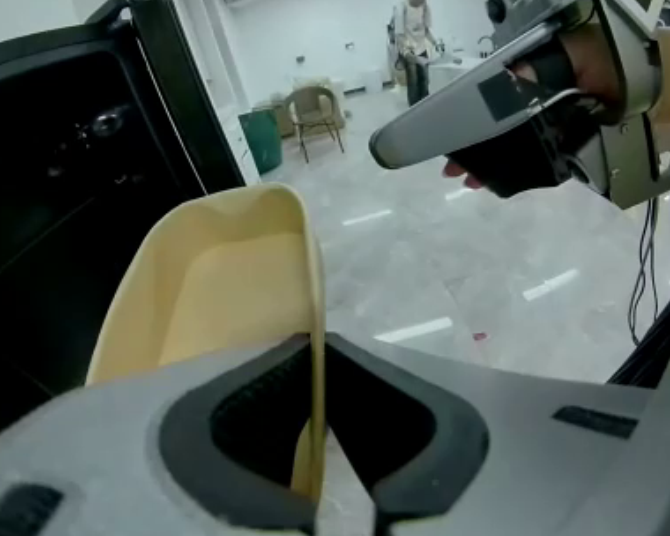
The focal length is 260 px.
the point at (498,80)-to-point at (253,113) depth gap (m): 2.0
Euclidean distance the point at (253,113) to the point at (270,143) (m): 0.4
farthest of the point at (126,357) and the point at (253,34): point at (253,34)
the point at (337,177) depth (from camera) (m): 2.1
lens-to-point at (270,143) distance (m): 2.3
the point at (328,156) camera depth (m): 2.5
straight-line distance the point at (253,34) to the point at (337,177) (m): 3.8
